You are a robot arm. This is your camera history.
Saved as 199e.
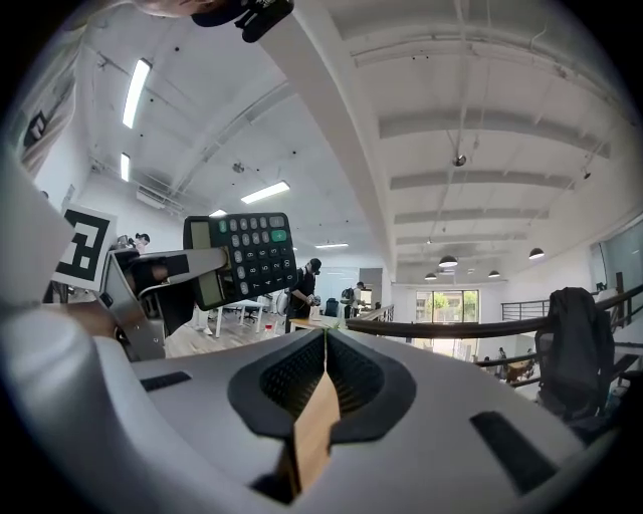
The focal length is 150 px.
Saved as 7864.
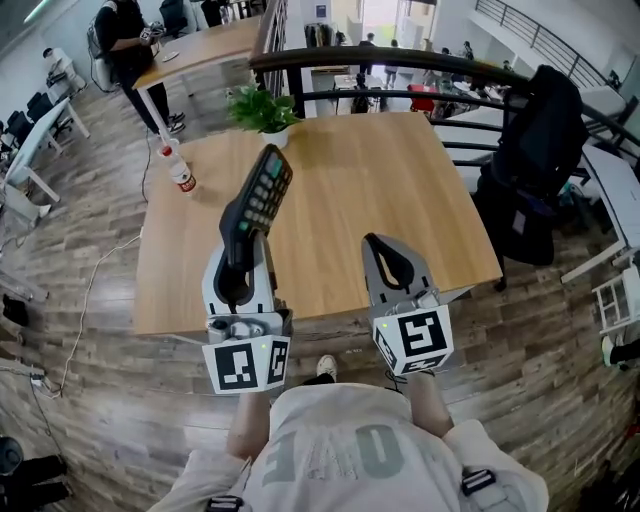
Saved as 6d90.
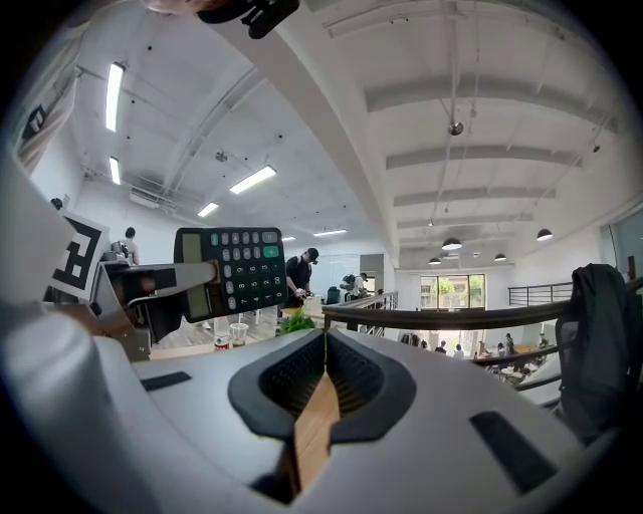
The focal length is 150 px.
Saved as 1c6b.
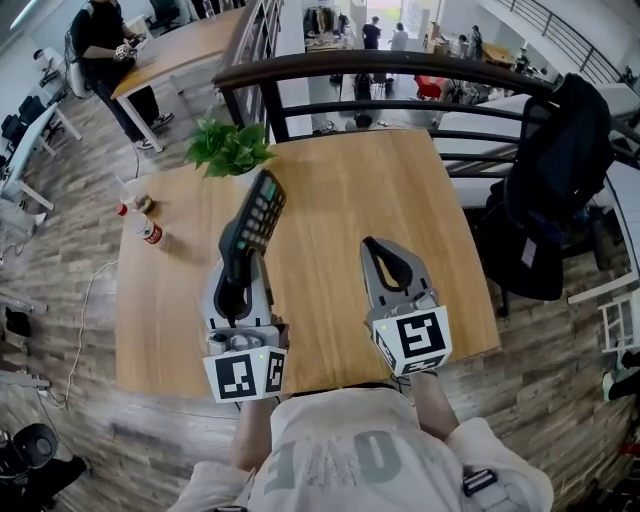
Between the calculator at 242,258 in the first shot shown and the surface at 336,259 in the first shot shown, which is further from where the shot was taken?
The surface at 336,259 in the first shot shown
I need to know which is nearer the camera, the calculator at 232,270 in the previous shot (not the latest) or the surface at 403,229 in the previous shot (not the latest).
The calculator at 232,270 in the previous shot (not the latest)
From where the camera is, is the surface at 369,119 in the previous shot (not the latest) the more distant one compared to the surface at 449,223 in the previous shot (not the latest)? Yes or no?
No
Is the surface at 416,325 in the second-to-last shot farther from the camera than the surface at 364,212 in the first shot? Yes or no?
No
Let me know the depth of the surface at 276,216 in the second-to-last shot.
5.95 meters
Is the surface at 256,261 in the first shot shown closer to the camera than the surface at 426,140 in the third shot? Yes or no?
Yes
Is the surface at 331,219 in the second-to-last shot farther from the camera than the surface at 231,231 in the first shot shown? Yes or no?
Yes
